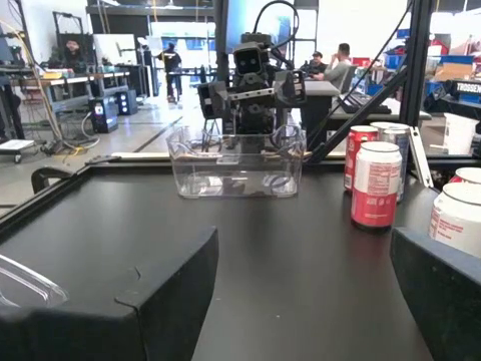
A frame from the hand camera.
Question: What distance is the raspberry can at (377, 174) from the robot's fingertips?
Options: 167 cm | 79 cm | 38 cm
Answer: 38 cm

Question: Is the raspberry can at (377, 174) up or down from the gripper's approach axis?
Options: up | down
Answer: down

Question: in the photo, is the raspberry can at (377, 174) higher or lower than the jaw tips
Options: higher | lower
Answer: higher

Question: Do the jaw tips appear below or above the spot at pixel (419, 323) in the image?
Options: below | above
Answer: above

